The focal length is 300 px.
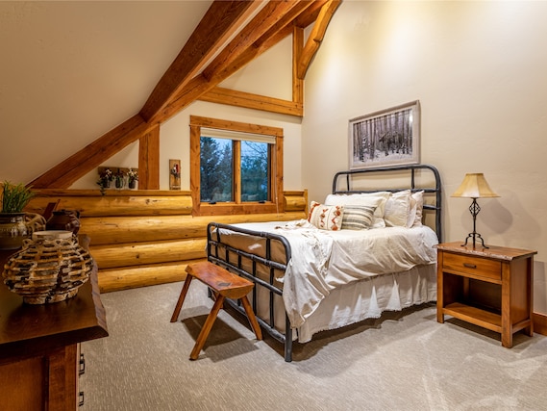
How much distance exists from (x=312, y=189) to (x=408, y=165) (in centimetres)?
183

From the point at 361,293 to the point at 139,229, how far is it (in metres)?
2.78

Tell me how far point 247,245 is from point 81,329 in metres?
2.03

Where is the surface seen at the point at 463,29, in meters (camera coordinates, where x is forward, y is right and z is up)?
(3.23, 1.96, 1.82)

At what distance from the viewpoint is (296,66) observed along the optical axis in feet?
18.0

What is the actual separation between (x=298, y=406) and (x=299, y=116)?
4.73m

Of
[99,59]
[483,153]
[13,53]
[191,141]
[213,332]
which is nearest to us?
[13,53]

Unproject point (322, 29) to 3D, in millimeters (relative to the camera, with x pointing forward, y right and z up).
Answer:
(4982, 790, 2867)

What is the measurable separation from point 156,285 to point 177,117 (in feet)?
7.70

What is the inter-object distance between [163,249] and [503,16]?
14.5 feet

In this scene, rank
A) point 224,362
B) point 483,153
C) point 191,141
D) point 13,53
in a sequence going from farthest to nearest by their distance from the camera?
point 191,141
point 483,153
point 224,362
point 13,53

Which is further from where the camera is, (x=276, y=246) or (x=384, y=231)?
(x=384, y=231)

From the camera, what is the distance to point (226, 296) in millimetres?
2061

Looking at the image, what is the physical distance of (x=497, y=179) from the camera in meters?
2.94

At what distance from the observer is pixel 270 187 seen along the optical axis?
5377 millimetres

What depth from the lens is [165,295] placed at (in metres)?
3.49

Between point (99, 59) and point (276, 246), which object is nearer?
point (99, 59)

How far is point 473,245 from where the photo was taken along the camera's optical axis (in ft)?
8.98

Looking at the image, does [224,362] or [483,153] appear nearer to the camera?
[224,362]

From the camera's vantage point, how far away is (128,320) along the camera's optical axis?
108 inches

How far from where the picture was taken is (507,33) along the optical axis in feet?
9.50

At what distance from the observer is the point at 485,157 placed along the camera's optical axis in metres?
3.04

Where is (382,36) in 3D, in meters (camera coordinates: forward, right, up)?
(4.07, 1.43, 2.24)
